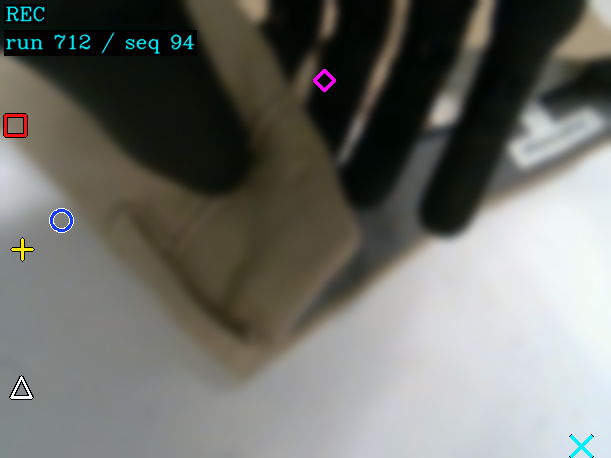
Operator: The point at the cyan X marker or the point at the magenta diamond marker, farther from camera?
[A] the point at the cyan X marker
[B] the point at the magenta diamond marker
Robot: [A] the point at the cyan X marker
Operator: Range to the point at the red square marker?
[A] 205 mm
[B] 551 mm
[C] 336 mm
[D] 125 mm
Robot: [D] 125 mm
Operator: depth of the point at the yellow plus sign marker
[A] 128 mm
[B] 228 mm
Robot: [A] 128 mm
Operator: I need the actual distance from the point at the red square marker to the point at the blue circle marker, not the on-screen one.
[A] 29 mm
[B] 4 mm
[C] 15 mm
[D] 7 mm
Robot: [A] 29 mm
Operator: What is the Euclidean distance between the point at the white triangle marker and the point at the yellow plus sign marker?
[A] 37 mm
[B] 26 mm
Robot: [A] 37 mm
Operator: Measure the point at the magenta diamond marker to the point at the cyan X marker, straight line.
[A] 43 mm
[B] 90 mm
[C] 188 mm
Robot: [C] 188 mm
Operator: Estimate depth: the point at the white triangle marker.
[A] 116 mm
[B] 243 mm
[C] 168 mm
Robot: [A] 116 mm
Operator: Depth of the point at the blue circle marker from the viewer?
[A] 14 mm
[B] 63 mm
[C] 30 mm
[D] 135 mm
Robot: [D] 135 mm
